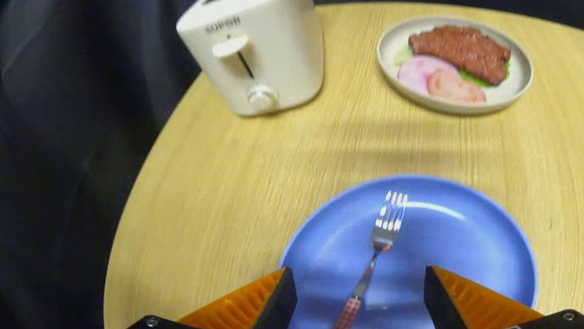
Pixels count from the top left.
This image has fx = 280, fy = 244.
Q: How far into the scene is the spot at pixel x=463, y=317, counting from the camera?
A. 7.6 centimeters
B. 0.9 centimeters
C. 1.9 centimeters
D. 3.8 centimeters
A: A
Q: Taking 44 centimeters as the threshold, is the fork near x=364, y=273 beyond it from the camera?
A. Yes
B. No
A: B
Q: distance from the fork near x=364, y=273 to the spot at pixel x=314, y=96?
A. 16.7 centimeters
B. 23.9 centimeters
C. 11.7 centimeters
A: B
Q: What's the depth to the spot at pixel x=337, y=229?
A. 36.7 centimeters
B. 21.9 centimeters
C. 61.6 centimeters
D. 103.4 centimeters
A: B
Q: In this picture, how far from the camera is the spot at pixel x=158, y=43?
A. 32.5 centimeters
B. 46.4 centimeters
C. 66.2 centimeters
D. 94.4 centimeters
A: C
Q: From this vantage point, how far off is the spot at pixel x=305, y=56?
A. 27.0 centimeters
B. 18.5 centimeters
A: A
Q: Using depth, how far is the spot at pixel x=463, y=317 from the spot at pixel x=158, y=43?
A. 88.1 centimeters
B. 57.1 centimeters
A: A
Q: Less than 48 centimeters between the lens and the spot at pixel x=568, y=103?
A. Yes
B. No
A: A
